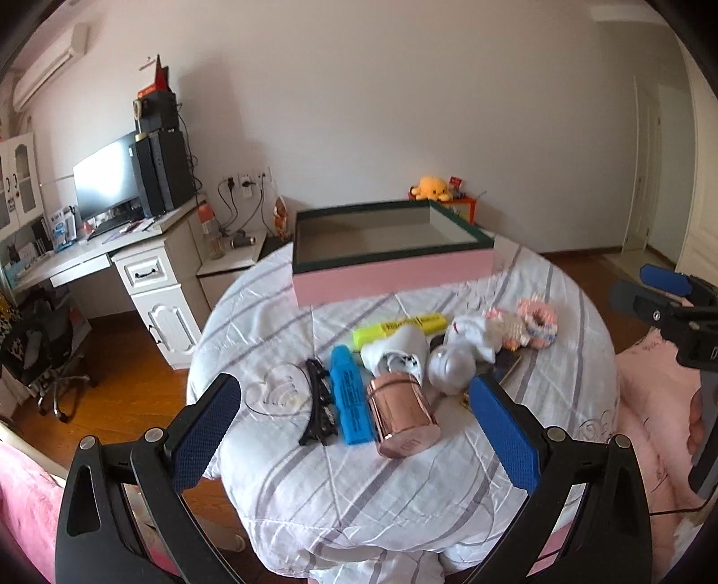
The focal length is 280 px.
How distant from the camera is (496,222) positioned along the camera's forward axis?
5.211ft

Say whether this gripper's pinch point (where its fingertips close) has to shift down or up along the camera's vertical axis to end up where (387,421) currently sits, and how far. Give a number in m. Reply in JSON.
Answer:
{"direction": "down", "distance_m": 0.047}

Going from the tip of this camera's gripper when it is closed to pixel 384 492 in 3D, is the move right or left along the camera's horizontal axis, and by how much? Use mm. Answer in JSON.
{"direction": "right", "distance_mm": 22}

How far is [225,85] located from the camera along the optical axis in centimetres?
95.3

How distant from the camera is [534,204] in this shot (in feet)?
5.082

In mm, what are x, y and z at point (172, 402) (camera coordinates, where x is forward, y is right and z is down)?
(990, -810, 482)

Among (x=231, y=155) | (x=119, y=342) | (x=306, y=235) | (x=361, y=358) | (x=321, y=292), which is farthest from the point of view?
(x=119, y=342)

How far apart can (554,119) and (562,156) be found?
283 millimetres

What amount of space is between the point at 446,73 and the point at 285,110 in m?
0.881

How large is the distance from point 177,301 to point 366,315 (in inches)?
38.15

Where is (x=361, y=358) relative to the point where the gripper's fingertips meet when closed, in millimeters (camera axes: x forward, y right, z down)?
(129, 9, 25)

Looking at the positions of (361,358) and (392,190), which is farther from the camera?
(392,190)

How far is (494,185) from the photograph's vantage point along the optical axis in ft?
4.761

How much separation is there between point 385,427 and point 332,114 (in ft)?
4.519

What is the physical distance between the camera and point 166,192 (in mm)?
909

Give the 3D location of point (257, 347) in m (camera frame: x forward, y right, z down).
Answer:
(0.279, -0.101, 0.055)

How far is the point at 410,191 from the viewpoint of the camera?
1363 millimetres

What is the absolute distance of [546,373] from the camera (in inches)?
8.31

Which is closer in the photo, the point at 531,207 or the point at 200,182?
the point at 200,182

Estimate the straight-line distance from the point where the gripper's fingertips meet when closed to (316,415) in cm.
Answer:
9.4

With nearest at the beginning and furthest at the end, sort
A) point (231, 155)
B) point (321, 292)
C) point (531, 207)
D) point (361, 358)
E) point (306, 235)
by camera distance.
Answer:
point (361, 358) → point (321, 292) → point (306, 235) → point (231, 155) → point (531, 207)

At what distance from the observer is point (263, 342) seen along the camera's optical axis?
0.940 feet

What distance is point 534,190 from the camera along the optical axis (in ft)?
4.908

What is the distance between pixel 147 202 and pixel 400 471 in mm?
1266

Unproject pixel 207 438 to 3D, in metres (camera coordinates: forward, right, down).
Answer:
(0.073, -0.048, 0.047)

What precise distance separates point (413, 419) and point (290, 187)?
134.7cm

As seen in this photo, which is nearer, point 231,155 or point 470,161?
point 231,155
